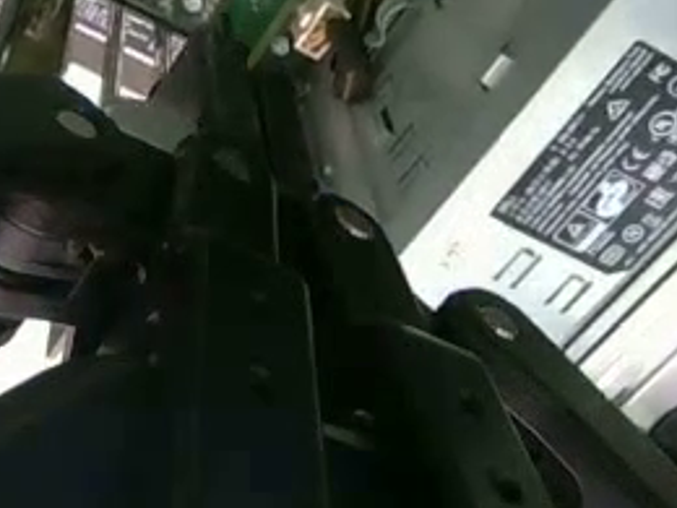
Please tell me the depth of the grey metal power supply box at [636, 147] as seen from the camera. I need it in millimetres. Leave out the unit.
303
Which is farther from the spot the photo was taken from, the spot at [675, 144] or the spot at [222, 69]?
spot at [675, 144]
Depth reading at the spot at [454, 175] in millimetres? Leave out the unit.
308
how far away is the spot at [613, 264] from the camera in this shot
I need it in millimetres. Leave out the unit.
328
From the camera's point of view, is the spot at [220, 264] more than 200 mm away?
no
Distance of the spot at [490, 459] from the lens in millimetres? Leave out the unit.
93
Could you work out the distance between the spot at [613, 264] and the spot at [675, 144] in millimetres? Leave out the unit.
43
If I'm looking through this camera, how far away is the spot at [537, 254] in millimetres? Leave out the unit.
322
